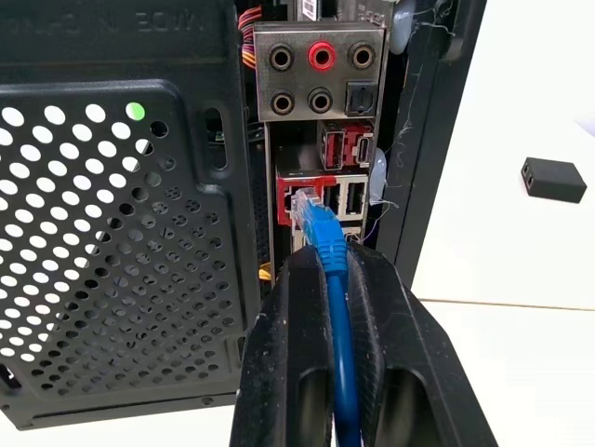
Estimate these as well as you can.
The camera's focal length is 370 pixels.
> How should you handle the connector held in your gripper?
Hold it firmly but gently, line it up straight with the socket, and don't force it in.
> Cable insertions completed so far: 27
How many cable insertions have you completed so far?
I have completed 27 cable insertions so far.
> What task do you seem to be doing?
Plugging a network cable into a computer
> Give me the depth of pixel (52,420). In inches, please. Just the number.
7.6
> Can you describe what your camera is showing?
A black gripper holds a blue cable with a clear plug up to the ports of a black computer case with a perforated panel, and a small black block sits on the white surface to the right.
